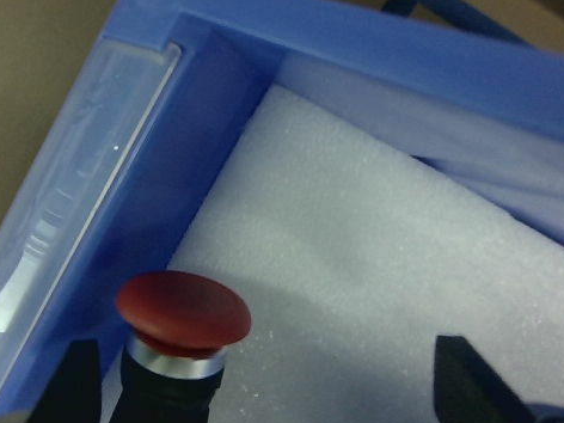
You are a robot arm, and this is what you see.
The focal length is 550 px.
Query: In normalised coordinates running from -1 at the right edge to +1 at the left edge, is the red-capped button at (183, 313)'s horizontal coordinate positive or negative?
Result: positive
Query: If something struck the red-capped button at (183, 313) on its right as seen in the photo, would the red-capped button at (183, 313) move toward the edge or the middle of the frame?
Result: the edge
